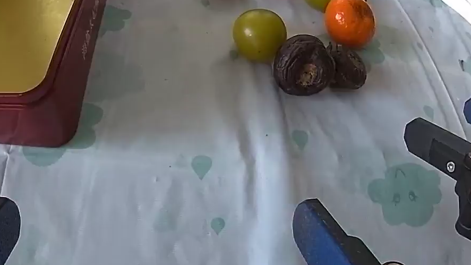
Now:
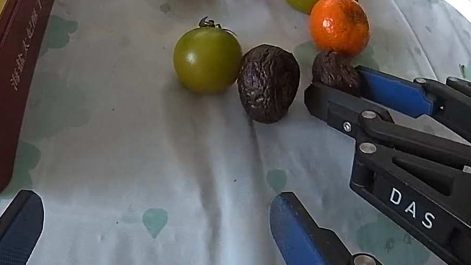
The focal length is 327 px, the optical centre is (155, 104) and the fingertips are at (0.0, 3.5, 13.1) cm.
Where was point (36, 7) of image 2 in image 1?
out of view
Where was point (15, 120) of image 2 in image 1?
[82, 85]
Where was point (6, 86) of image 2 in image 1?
[78, 53]
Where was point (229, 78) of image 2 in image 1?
[275, 52]
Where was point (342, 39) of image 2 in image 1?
[351, 30]
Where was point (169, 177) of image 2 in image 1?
[213, 132]
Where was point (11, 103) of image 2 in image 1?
[81, 69]
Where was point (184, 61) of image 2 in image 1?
[243, 35]
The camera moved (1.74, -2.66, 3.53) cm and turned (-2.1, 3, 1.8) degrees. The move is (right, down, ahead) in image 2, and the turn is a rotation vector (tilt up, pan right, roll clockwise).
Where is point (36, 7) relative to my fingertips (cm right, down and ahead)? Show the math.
Match in image 1: out of view, so can't triangulate
Estimated depth ≈ 18.7 cm
Right of the camera ≈ -7.4 cm
Down from the camera ≈ -6.0 cm
From the fingertips = (right, down, depth) - fingertips = (-7.4, -6.0, 18.7) - (0.0, 3.5, 13.1) = (-7.4, -9.5, 5.6) cm
If I closed now, would that point be between the fingertips? no
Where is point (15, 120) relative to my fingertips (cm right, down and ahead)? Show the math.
Match in image 1: (82, 85)
Lens distortion: too large to triangulate
Estimated depth ≈ 16.1 cm
Right of the camera ≈ -7.4 cm
Down from the camera ≈ 0.8 cm
From the fingertips = (right, down, depth) - fingertips = (-7.4, 0.8, 16.1) - (0.0, 3.5, 13.1) = (-7.4, -2.7, 3.0) cm
If I closed now, would that point be between the fingertips? no
